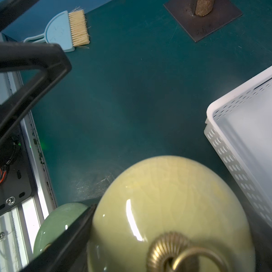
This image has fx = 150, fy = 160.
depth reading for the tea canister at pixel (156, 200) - 0.074 m
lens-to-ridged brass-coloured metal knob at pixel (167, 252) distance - 0.064 m
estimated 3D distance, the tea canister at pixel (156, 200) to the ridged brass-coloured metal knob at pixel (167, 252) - 0.020 m
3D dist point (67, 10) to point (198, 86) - 0.402 m
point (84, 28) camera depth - 0.408 m
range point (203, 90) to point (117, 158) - 0.217 m
